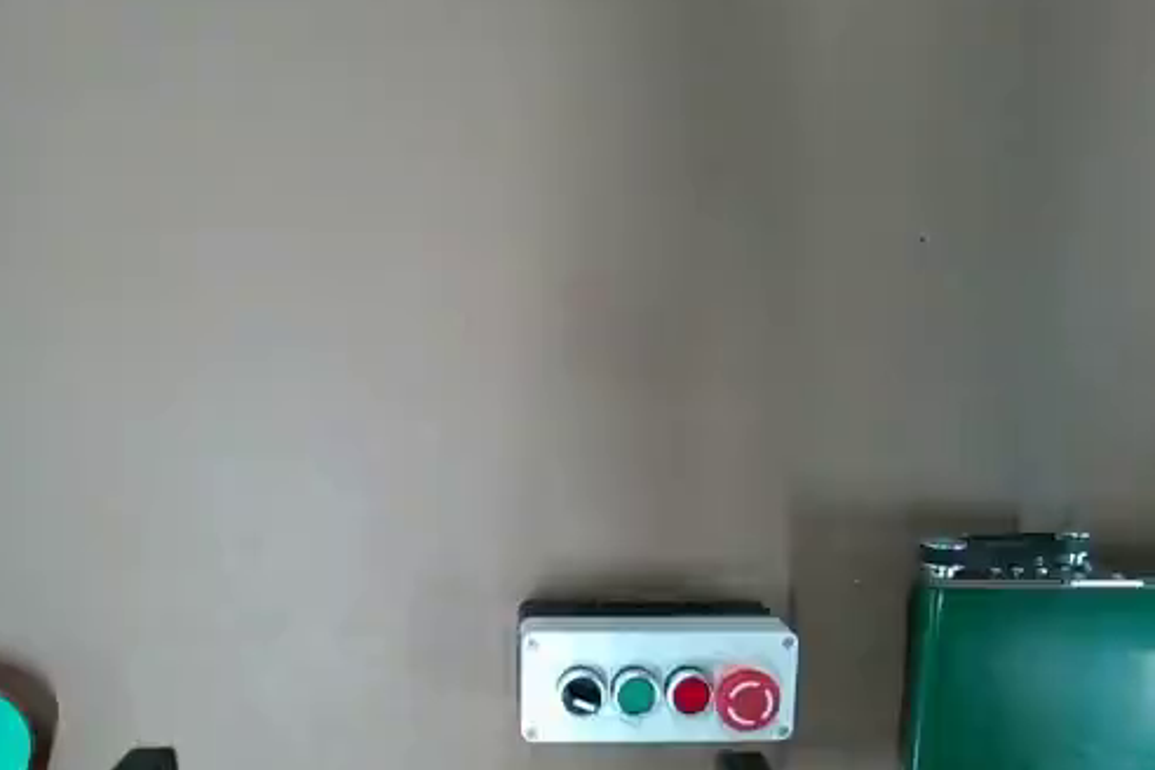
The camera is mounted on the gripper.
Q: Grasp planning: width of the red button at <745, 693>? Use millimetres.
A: 35 millimetres.
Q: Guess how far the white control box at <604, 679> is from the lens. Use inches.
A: 21.9 inches.
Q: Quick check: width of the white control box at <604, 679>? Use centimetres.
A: 7.9 centimetres.
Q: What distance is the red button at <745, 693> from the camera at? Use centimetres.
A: 54.6 centimetres.
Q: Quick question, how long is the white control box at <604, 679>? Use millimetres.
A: 169 millimetres.
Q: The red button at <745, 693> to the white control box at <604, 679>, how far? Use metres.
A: 0.084 metres.
